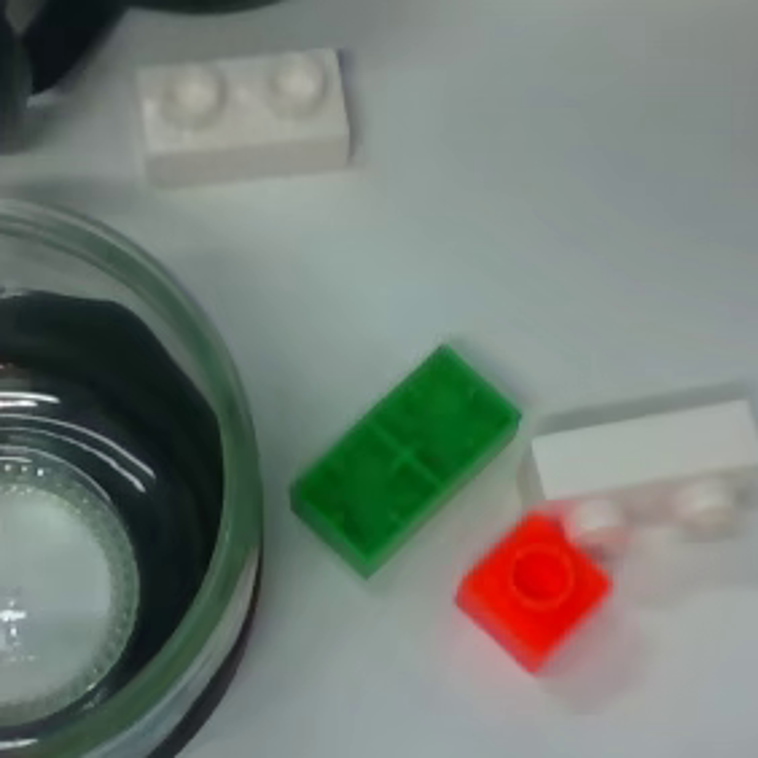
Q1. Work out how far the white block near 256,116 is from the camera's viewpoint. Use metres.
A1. Approx. 0.252 m

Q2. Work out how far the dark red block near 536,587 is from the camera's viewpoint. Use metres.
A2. Approx. 0.226 m

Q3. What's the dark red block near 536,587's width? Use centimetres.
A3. Approx. 1.7 cm

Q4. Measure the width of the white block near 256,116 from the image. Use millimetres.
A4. Approx. 18 mm

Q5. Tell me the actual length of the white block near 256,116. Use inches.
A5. Approx. 1.2 in

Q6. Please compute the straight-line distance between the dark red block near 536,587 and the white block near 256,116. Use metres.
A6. Approx. 0.086 m

